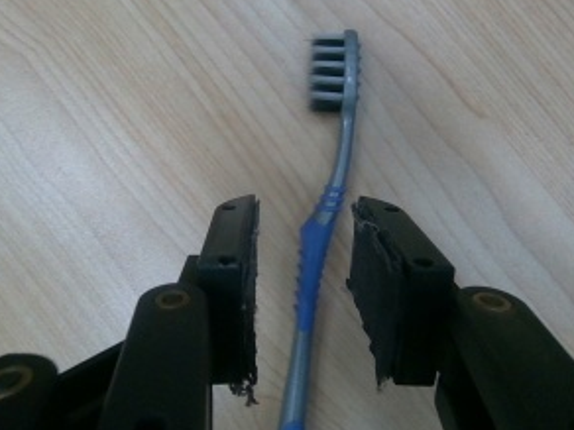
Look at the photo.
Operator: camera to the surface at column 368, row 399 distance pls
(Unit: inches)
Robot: 6.2 inches.
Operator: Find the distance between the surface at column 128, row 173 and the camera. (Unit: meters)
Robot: 0.154 meters.
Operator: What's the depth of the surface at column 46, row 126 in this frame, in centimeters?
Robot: 15.2 centimeters.
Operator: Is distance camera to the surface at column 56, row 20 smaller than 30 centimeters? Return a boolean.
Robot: True
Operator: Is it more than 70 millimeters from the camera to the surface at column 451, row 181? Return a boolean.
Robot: True
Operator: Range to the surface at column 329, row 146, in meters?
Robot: 0.158 meters.
